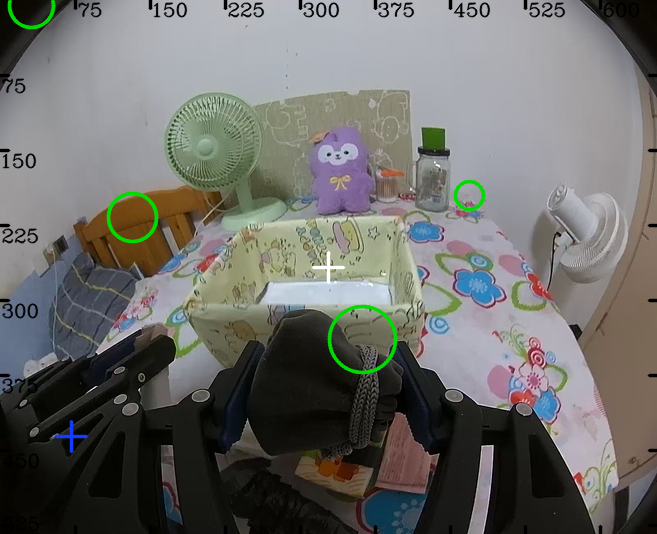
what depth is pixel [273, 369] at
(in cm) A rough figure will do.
8 cm
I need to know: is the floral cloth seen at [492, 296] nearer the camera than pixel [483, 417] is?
No
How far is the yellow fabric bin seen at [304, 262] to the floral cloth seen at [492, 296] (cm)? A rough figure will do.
26 cm
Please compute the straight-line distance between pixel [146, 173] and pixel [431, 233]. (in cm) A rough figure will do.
89 cm
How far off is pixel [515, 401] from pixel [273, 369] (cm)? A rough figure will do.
23 cm
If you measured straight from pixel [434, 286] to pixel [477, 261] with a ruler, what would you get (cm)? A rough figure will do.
11 cm
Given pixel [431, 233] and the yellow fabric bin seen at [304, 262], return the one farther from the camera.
Pixel [431, 233]
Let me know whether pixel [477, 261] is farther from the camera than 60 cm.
No
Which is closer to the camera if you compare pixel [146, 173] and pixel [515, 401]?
Pixel [515, 401]
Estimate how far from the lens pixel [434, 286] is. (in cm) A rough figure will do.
32 cm
